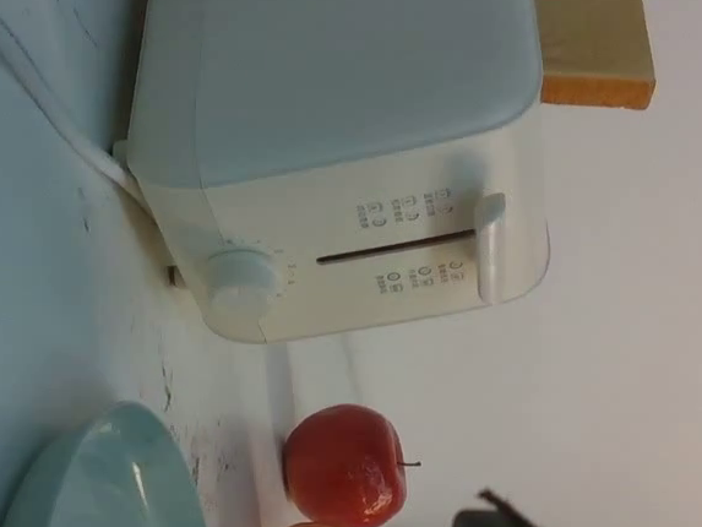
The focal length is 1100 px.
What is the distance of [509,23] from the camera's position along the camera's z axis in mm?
411

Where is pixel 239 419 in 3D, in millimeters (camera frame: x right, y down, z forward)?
(-58, 82, 576)

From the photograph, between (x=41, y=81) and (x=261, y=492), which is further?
(x=261, y=492)

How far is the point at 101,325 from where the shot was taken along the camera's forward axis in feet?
1.299

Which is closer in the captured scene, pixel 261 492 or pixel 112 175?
pixel 112 175

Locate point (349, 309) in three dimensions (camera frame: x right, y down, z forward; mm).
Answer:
(-1, 19, 464)

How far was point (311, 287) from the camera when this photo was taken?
0.450 m

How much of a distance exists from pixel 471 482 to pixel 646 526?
15.9 centimetres

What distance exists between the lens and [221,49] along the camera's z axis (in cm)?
42.1

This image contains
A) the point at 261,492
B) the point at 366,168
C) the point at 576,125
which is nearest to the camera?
the point at 366,168

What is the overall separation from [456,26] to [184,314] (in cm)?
18.1

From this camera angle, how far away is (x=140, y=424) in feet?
1.207

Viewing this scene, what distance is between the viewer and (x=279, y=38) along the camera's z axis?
41.9 cm

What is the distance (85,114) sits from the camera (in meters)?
0.400

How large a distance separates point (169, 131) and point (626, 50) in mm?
191

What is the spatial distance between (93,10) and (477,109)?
15.3 centimetres

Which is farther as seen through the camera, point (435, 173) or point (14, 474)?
point (435, 173)

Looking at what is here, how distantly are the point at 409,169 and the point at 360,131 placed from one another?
0.072 ft

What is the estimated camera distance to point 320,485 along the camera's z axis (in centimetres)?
66.4

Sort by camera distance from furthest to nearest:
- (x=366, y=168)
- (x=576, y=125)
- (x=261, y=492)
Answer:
(x=576, y=125) > (x=261, y=492) > (x=366, y=168)

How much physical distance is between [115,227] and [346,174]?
0.093 meters

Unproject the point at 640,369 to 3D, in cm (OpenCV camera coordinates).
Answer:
(23.4, 8.8, 94.8)

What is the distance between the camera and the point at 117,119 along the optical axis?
1.438ft
